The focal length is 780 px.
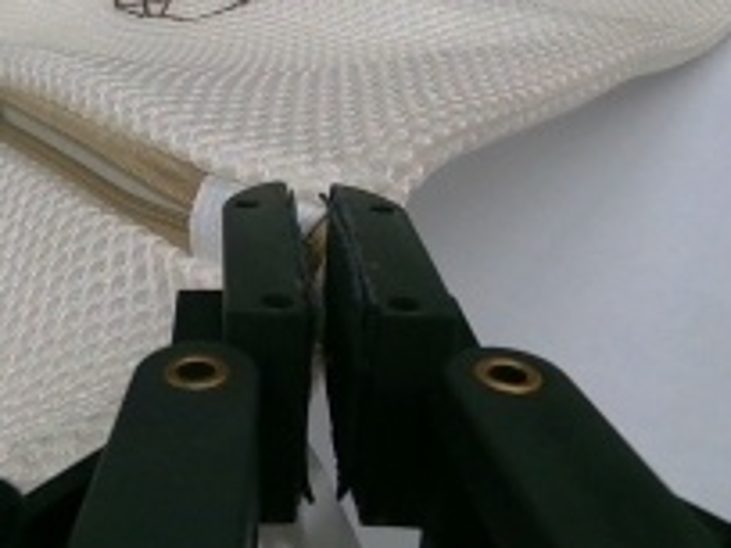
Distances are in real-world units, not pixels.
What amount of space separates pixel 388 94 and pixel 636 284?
8.5 centimetres

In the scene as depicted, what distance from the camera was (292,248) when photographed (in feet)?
0.300

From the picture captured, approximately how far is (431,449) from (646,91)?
20.7 centimetres

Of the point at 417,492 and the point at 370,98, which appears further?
the point at 370,98

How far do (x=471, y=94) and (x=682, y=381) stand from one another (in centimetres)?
8.4

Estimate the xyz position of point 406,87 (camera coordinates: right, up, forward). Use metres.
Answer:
(0.009, 0.041, 0.173)

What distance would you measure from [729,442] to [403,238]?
12.8 centimetres

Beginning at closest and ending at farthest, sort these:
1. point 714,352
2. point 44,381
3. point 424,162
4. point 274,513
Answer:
point 274,513 → point 44,381 → point 424,162 → point 714,352

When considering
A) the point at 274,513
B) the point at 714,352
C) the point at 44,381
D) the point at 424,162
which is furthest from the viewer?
the point at 714,352

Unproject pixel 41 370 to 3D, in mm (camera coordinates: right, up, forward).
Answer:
(-53, -16, 122)

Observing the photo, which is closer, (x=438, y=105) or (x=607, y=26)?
(x=438, y=105)

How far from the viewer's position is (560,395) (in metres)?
0.072

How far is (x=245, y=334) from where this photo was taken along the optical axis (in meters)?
0.079

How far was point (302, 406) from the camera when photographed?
82 mm

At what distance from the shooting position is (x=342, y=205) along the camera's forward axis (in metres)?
0.101

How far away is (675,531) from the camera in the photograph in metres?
0.058

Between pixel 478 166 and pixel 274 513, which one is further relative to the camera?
pixel 478 166

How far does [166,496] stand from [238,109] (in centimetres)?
11.6

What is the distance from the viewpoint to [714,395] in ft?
0.640

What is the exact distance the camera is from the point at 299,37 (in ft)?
0.806

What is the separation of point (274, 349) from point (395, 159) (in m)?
0.071

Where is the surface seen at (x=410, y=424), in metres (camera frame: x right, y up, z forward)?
(0.004, -0.015, 0.081)

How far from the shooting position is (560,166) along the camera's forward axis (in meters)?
0.232
